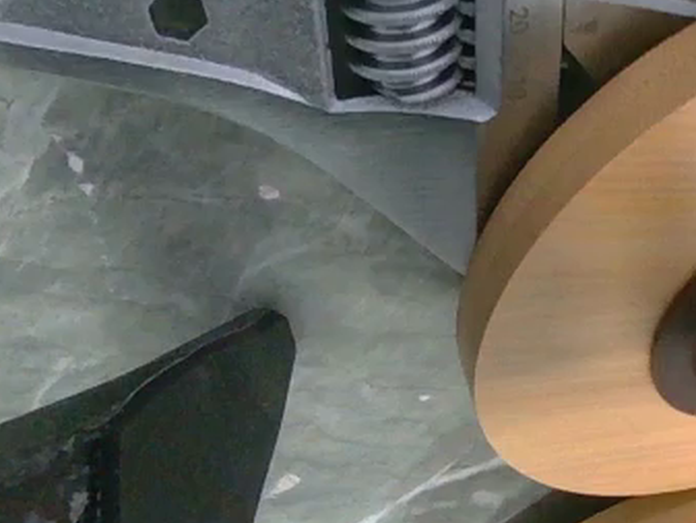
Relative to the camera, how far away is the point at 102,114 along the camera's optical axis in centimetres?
12.7

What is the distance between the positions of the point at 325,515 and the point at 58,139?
103 mm

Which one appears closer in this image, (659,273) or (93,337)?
(659,273)

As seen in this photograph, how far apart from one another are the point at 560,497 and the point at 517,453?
0.063m

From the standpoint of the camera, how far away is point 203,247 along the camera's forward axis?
14.5 cm

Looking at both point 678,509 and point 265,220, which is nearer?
point 265,220

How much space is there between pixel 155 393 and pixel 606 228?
5.9 cm

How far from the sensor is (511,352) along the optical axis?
0.437ft

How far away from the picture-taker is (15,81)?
12.3cm

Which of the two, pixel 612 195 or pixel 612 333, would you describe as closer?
pixel 612 195

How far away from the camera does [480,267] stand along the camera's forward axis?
0.425 feet

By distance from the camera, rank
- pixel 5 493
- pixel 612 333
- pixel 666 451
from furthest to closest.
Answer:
pixel 666 451 → pixel 612 333 → pixel 5 493

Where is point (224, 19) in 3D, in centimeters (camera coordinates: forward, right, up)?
(10.8, -1.4, 2.8)

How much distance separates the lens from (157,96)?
122 millimetres

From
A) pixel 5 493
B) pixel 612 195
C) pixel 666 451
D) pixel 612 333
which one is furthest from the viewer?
pixel 666 451

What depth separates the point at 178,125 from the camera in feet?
0.427

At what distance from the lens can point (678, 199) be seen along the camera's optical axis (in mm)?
114

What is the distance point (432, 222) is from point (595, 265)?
28 millimetres

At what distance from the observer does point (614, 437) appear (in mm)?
157

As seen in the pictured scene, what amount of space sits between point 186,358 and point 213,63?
3.7 cm

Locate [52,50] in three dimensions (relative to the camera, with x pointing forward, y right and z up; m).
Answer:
(0.112, -0.034, 0.025)

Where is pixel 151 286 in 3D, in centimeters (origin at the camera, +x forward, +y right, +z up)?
(14.8, -2.9, -0.4)

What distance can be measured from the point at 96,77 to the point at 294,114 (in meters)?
0.025
